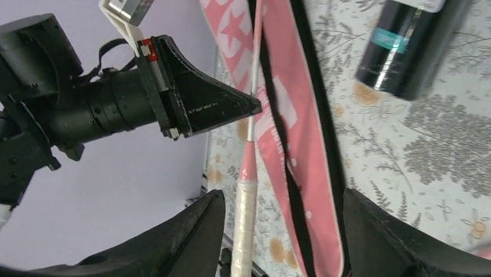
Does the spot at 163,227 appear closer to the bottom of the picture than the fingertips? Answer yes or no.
Yes.
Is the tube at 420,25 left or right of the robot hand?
Right.
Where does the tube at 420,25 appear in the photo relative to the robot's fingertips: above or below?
Above.
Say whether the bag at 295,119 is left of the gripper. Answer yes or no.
No.
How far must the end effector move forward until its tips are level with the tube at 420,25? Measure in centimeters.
18.2cm.
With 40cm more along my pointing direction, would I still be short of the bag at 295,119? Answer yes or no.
No.
